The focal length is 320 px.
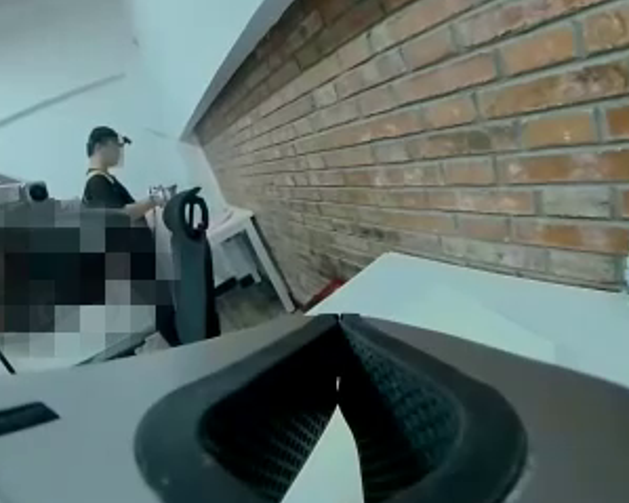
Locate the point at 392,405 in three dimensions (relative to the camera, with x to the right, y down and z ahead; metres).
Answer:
(0.020, 0.042, 0.084)

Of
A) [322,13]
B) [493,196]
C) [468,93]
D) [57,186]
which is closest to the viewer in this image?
[468,93]

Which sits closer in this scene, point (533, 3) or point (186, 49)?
point (533, 3)

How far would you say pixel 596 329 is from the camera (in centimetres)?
38.3

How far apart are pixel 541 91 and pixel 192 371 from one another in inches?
19.54

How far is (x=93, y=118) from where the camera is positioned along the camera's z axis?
2.191m

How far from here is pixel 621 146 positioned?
11.56 inches

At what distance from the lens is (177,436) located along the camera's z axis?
5.4 centimetres

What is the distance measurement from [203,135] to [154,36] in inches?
31.62

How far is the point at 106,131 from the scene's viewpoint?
186.2cm

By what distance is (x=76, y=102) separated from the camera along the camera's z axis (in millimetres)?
2095

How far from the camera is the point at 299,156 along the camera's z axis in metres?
1.068

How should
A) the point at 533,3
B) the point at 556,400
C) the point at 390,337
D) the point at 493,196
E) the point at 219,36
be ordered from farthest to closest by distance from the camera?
the point at 219,36, the point at 493,196, the point at 533,3, the point at 390,337, the point at 556,400

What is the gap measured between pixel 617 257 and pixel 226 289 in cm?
291.6

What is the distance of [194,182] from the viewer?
2.563m

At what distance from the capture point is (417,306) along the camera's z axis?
63.7cm

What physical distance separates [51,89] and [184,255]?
225.8 cm

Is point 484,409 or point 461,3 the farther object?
point 461,3

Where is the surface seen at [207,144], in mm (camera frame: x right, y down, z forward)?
(-805, -759, 2213)

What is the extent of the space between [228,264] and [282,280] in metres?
0.925

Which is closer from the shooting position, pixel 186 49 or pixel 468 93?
pixel 468 93

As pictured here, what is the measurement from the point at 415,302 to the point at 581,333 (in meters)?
0.317

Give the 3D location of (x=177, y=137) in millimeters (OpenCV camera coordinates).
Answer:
(-1098, -848, 2320)
